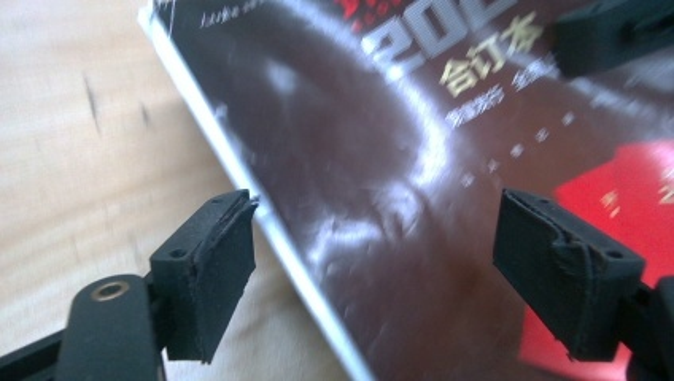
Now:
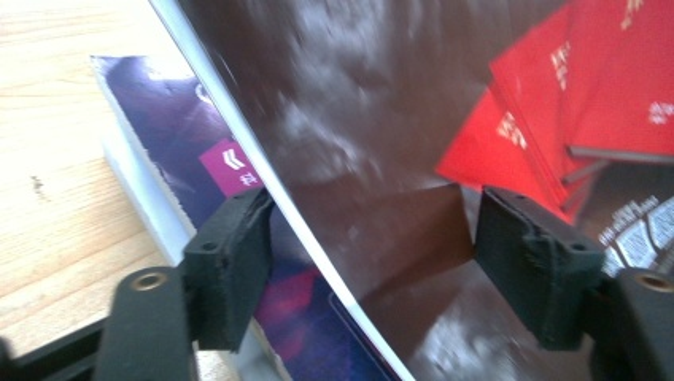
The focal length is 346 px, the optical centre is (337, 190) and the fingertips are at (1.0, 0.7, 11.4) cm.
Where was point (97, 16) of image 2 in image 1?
out of view
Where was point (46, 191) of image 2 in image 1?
[152, 120]
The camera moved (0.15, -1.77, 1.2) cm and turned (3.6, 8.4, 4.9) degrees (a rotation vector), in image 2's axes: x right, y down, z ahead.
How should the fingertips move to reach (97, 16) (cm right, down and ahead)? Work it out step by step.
Same point in image 1: out of view, so can't triangulate
Depth by eye ≈ 21.5 cm
Right of the camera ≈ -15.1 cm
Down from the camera ≈ -11.0 cm
From the fingertips = (right, down, depth) − fingertips = (-15.1, -11.0, 21.5) − (1.0, 0.7, 11.4) = (-16.1, -11.7, 10.1) cm
If I closed now, would that point be between the fingertips? no
